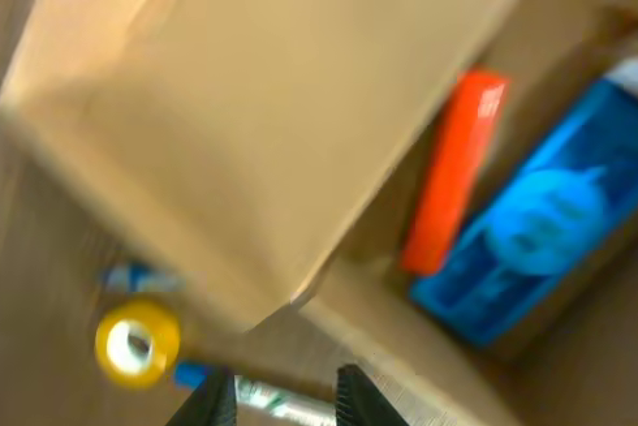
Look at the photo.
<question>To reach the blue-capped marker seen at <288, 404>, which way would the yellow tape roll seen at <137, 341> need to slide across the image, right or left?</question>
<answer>right</answer>
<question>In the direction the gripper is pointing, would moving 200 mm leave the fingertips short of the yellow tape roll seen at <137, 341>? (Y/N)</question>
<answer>N</answer>
